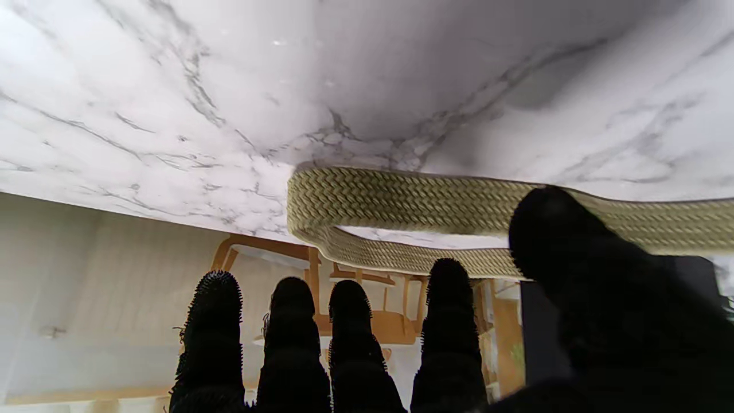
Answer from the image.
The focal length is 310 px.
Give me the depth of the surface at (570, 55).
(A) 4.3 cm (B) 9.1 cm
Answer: (B)
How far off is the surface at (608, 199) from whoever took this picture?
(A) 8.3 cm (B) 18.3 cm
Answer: (B)
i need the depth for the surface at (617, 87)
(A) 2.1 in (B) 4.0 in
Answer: (B)
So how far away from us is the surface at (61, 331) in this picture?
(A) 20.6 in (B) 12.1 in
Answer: (B)
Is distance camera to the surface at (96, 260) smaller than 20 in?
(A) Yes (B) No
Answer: (A)
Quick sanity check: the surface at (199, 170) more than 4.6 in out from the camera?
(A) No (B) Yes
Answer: (B)
